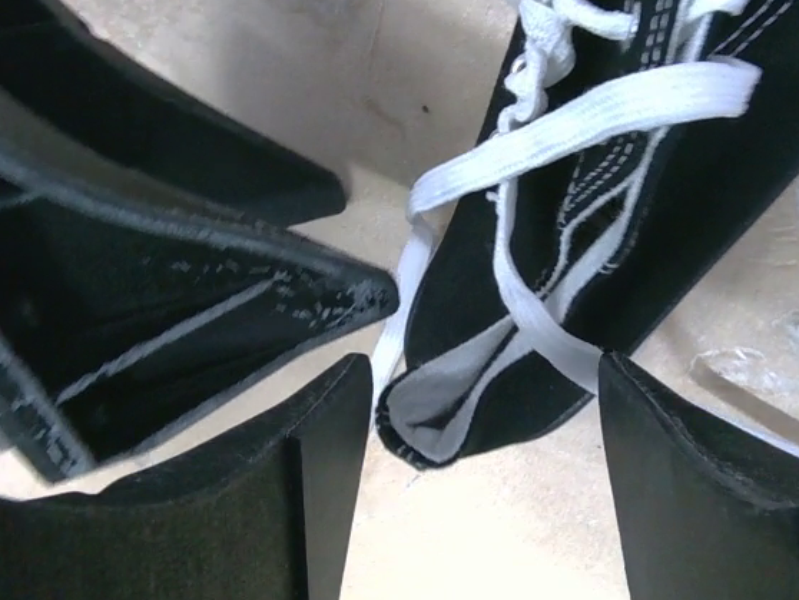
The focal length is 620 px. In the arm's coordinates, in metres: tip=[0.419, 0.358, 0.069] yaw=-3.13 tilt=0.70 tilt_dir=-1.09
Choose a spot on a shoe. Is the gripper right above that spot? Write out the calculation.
Shoe: pixel (742, 43)
Going straight down, the gripper lands at: (483, 364)
Gap right in the picture ≈ 0.052 m
Gap up in the picture ≈ 0.071 m
Picture right, in the arm's axes = (cos(yaw), sin(yaw)) = (cos(-3.13), sin(-3.13)) = (-1.000, -0.012)
Picture up, in the arm's axes = (-sin(yaw), cos(yaw)) = (0.012, -1.000)
Move = gap right × picture right + gap up × picture up = 0.052 × (-1.000, -0.012) + 0.071 × (0.012, -1.000) = (-0.051, -0.072) m
Target = tip + move = (0.419, 0.358) + (-0.051, -0.072) = (0.368, 0.286) m
Length of the move = √((-0.051)² + (-0.072)²) = 0.088 m
Lined up (within 0.02 m)? 0.088 ≥ 0.02, so no
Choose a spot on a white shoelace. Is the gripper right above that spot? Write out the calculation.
White shoelace: pixel (657, 98)
Going straight down, the gripper lands at: (483, 364)
Gap right in the picture ≈ 0.039 m
Gap up in the picture ≈ 0.061 m
Picture right, in the arm's axes = (cos(yaw), sin(yaw)) = (cos(-3.13), sin(-3.13)) = (-1.000, -0.012)
Picture up, in the arm's axes = (-sin(yaw), cos(yaw)) = (0.012, -1.000)
Move = gap right × picture right + gap up × picture up = 0.039 × (-1.000, -0.012) + 0.061 × (0.012, -1.000) = (-0.038, -0.061) m
Target = tip + move = (0.419, 0.358) + (-0.038, -0.061) = (0.381, 0.297) m
Length of the move = √((-0.038)² + (-0.061)²) = 0.072 m
Lined up (within 0.02 m)? 0.072 ≥ 0.02, so no
